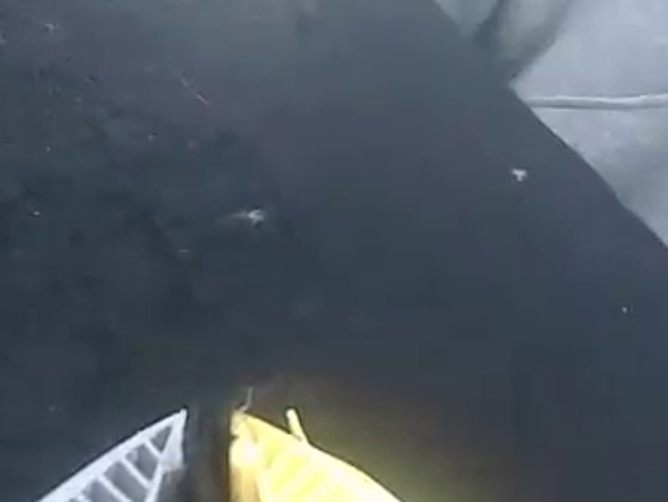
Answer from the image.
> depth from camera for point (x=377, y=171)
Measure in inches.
14.0 inches
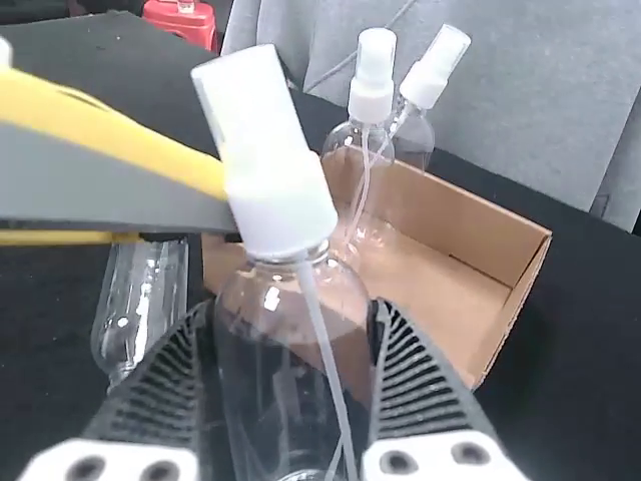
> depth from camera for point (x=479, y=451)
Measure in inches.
3.0 inches
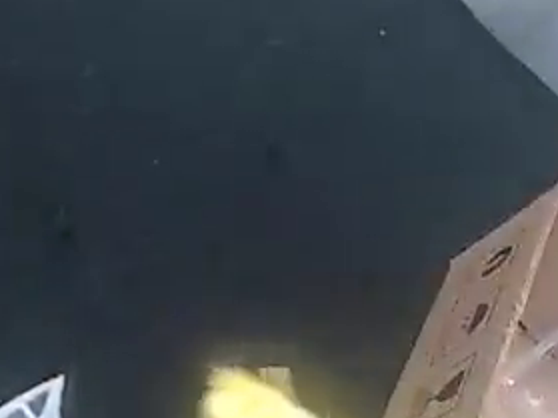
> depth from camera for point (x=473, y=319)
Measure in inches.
10.8 inches
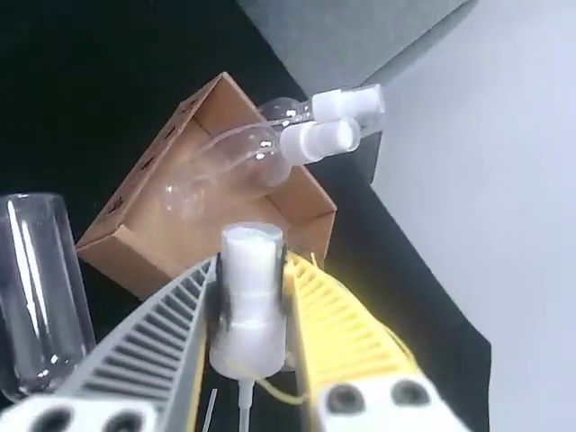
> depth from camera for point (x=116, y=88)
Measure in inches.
11.8 inches
